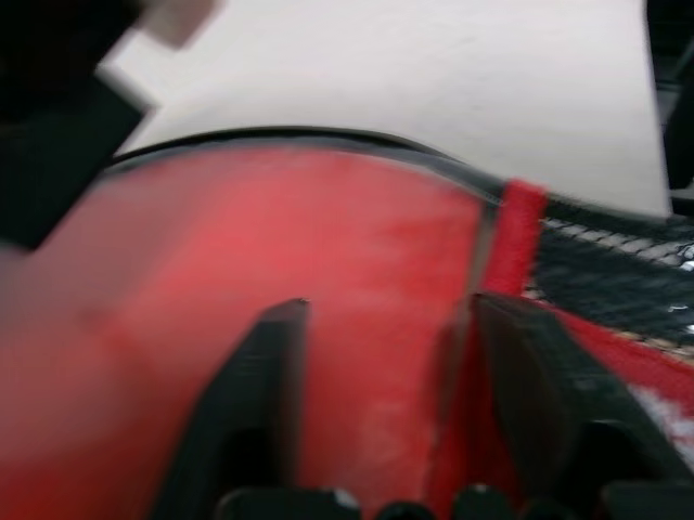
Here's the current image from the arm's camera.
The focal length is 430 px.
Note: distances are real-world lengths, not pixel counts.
* **distance the spot at pixel (271, 361) to the spot at pixel (344, 178):** 3.5in
* **the spot at pixel (344, 178) or the spot at pixel (438, 297) in front:** the spot at pixel (438, 297)
* **range to the spot at pixel (509, 228):** 5.1in
* **the spot at pixel (169, 260) camera distance:** 5.4in
* **the spot at pixel (271, 361) depth:** 3.0in
* **range to the spot at pixel (187, 342):** 4.7in
